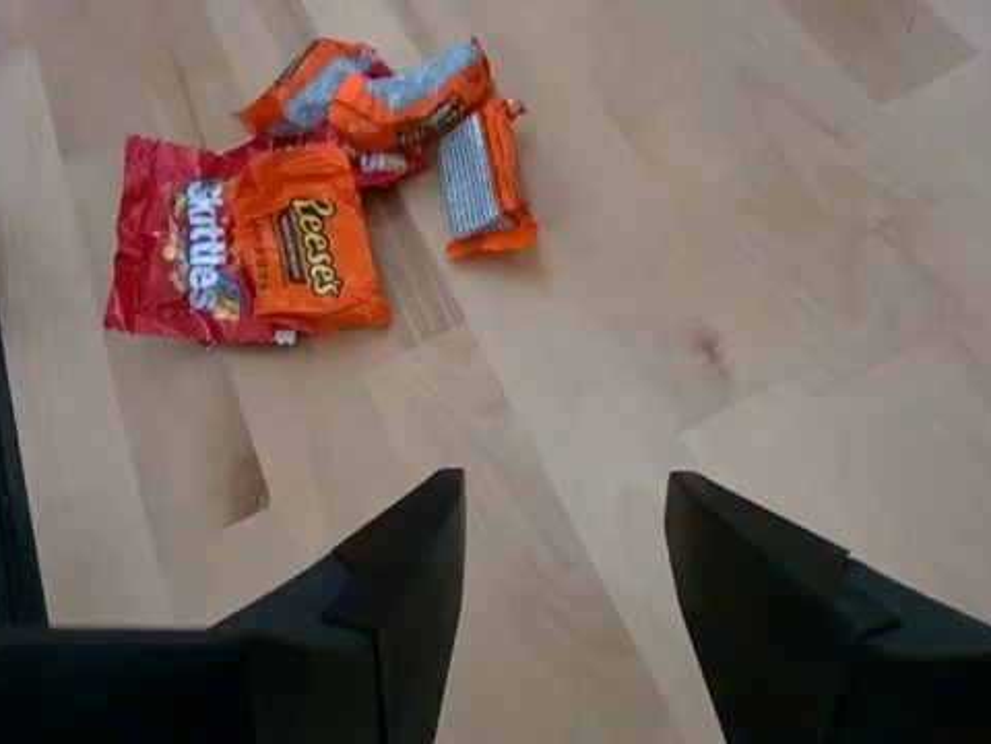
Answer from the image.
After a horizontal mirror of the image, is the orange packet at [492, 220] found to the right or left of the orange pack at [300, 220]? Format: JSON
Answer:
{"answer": "left"}
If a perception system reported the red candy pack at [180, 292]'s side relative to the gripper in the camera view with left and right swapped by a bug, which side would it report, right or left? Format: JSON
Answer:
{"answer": "right"}
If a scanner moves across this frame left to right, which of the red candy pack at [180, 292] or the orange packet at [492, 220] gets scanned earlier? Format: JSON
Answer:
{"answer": "the red candy pack"}
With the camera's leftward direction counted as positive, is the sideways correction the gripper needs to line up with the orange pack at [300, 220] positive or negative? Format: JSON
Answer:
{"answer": "positive"}
